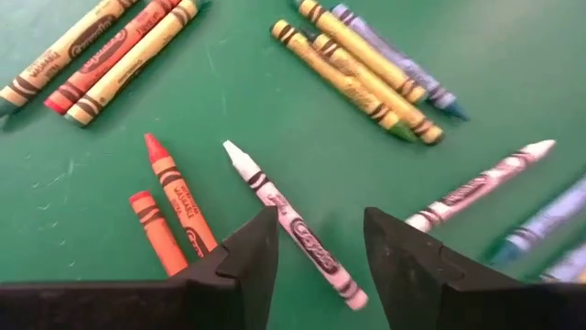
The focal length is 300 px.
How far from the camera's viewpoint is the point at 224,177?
0.135 meters

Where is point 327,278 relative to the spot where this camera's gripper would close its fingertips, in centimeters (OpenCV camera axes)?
(0.4, 2.8, 1.8)

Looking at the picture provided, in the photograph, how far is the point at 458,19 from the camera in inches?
6.68

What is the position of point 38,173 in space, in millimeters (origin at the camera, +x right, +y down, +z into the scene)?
(-110, 3, 126)

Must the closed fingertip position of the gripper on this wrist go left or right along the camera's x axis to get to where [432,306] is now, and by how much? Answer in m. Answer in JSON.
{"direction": "right", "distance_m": 0.019}

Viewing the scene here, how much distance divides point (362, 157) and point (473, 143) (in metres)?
0.062

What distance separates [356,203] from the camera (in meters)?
0.140

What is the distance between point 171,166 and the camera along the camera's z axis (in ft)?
0.417

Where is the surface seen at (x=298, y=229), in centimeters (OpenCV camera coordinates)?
(0.1, 2.7, 12.8)

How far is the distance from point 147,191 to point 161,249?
0.026 m

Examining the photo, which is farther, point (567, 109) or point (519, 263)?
point (567, 109)

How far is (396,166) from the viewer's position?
14.6 centimetres

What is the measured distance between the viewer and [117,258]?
0.123 metres

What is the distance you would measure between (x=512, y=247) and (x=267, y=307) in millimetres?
123

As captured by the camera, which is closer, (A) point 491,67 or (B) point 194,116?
(B) point 194,116

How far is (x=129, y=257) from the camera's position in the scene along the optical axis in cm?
12.3

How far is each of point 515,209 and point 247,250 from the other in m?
0.145

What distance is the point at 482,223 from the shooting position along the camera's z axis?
145 millimetres

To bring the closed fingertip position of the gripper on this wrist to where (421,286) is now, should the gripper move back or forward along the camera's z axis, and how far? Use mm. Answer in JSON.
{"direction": "back", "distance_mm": 43}

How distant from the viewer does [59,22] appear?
141mm

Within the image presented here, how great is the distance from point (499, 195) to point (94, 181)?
192 mm

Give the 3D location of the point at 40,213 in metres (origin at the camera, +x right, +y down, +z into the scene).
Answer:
(-0.107, 0.019, 0.123)

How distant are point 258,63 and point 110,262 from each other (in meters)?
0.112

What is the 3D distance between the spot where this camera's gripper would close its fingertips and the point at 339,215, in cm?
3.0
